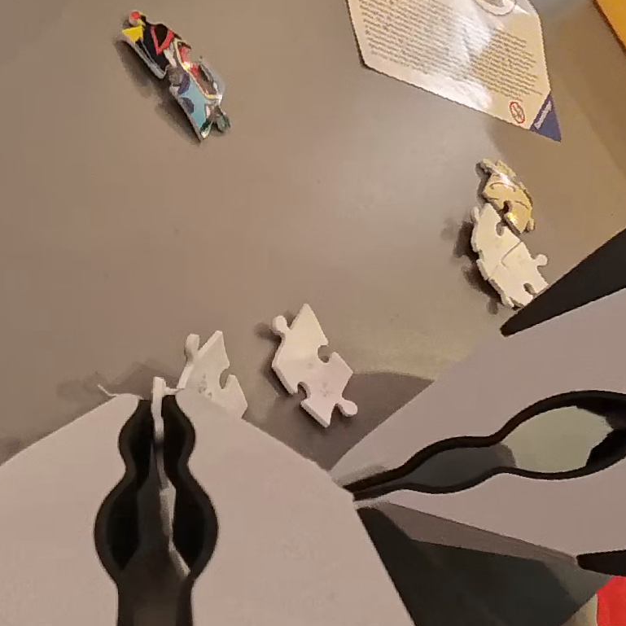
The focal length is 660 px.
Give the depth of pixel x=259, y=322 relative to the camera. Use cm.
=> 21.0 centimetres
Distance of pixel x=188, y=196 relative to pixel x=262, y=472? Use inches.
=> 5.2 inches
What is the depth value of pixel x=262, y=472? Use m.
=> 0.099 metres
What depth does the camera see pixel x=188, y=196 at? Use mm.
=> 212 millimetres
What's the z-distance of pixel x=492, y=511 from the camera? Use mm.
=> 169 millimetres
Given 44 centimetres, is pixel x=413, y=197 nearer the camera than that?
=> yes
